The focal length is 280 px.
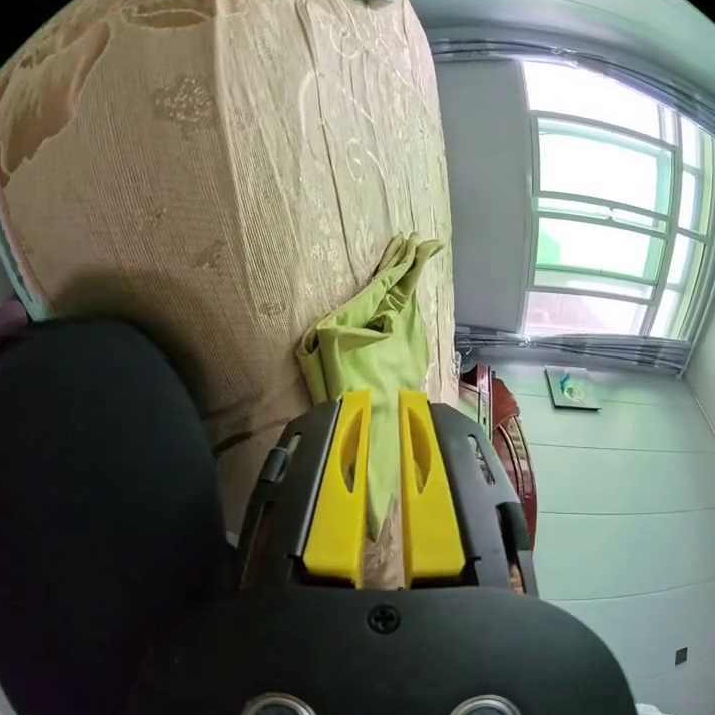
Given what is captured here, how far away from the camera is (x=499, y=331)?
9.796 feet

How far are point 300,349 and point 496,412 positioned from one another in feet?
8.247

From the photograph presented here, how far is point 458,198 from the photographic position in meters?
2.324

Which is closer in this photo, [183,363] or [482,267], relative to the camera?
[183,363]

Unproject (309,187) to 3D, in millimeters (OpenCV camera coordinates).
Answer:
(-48, -165, 251)

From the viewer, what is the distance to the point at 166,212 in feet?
0.507

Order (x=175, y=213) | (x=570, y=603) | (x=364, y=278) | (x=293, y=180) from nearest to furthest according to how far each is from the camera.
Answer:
(x=175, y=213) < (x=293, y=180) < (x=364, y=278) < (x=570, y=603)

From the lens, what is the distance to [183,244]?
16.9 cm

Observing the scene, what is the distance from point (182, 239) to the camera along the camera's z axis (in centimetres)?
16.7

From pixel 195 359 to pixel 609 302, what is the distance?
3638 millimetres

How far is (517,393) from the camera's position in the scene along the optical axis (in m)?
2.646

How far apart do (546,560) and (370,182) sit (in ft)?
7.231

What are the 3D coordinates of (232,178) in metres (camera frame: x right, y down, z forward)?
(-0.091, -0.131, 0.176)

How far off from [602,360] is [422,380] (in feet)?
10.056

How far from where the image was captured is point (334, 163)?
28.5 cm

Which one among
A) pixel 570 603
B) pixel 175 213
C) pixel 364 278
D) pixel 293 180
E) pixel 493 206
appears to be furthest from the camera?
pixel 493 206

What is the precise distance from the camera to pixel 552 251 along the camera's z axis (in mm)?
2368

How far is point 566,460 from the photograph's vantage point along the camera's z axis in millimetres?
1877

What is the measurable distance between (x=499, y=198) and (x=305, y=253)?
8.890ft

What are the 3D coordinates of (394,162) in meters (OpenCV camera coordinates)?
(0.067, -0.411, 0.523)

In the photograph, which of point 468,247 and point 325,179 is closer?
point 325,179

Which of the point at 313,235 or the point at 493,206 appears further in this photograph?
the point at 493,206

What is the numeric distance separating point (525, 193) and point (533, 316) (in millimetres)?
1396
